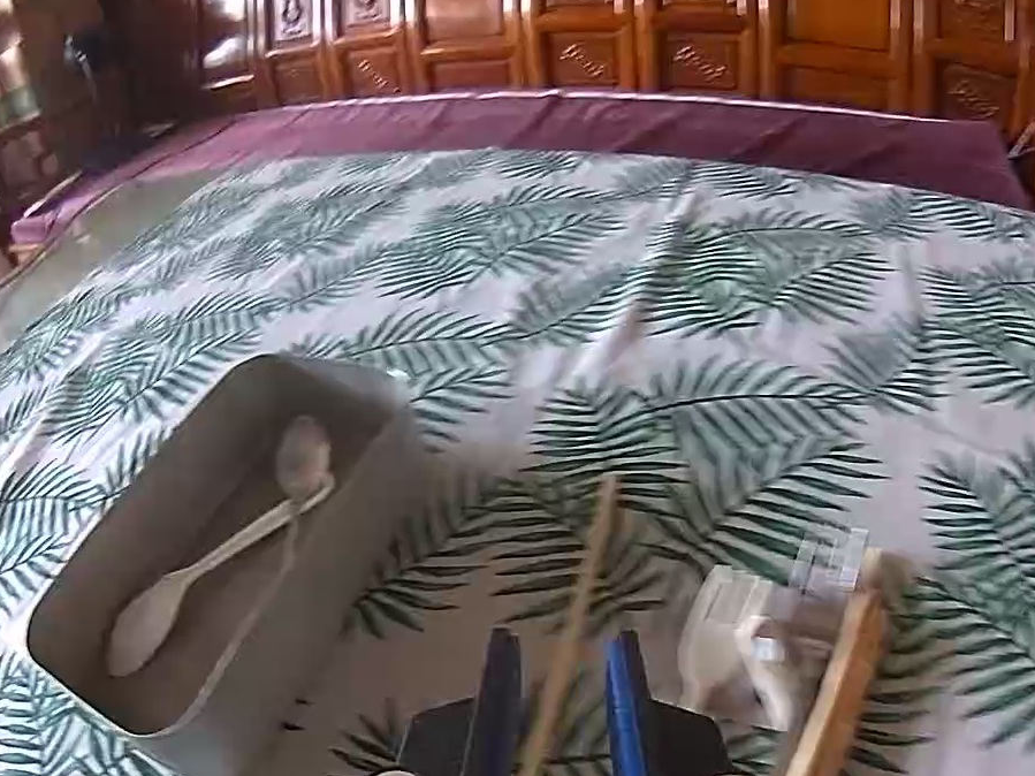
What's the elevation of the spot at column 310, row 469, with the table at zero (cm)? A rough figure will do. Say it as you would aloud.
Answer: Two centimetres
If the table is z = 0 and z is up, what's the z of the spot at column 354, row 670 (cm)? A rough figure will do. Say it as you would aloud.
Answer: Zero centimetres
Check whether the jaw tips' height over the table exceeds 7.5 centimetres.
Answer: Yep
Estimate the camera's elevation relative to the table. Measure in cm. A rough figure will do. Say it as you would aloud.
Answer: Twenty-five centimetres
